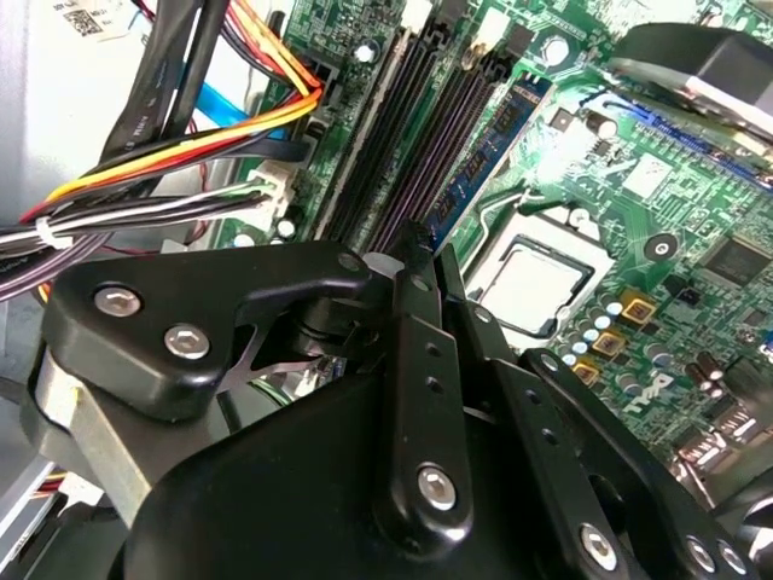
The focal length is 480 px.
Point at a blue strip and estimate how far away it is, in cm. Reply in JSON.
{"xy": [529, 90], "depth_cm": 14.2}
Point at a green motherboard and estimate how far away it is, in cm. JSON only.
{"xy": [685, 224], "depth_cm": 17.6}
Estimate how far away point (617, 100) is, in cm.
14.1
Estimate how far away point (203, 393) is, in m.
0.071
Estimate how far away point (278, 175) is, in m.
0.155
